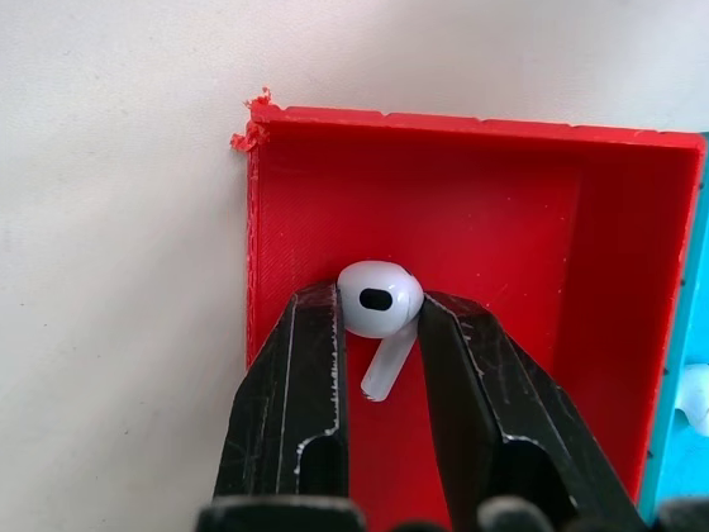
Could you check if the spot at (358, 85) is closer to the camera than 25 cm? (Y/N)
Y

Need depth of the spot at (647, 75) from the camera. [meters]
About 0.110 m.

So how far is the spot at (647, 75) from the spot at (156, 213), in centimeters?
They're about 10.9 cm apart.

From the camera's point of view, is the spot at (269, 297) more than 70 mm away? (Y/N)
Y

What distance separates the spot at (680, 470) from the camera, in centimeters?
12.6 cm or so.

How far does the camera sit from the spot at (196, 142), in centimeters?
About 9.8 cm from the camera.

